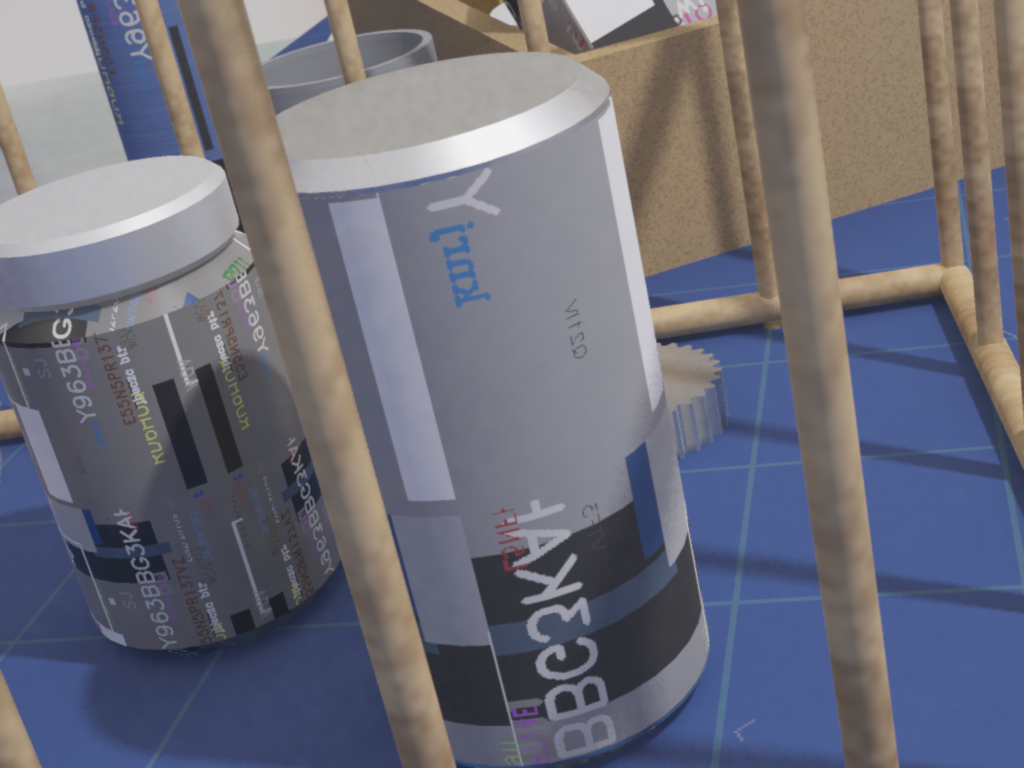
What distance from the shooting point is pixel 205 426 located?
31.9cm

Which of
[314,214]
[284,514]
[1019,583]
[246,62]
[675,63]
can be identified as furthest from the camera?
[675,63]

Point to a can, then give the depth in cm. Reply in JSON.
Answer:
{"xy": [509, 396], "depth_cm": 24.7}

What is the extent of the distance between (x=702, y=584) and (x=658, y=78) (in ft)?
0.669

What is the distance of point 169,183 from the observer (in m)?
0.323

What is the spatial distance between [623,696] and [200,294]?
0.120 meters

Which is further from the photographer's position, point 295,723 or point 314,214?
point 295,723

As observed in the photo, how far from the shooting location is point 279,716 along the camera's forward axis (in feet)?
1.038

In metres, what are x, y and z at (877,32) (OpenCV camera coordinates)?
(0.119, -0.115, 0.493)

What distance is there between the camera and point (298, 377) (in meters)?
0.159

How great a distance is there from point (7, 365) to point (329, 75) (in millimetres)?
242

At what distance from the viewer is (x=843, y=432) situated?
0.512 feet

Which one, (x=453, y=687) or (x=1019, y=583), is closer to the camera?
(x=453, y=687)

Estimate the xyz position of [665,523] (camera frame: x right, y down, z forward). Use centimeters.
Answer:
(2.8, 2.5, 27.5)

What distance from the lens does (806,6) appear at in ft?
1.584

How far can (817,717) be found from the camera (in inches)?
11.06

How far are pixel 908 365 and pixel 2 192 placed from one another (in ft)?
13.682

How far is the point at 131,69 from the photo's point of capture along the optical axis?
0.581m
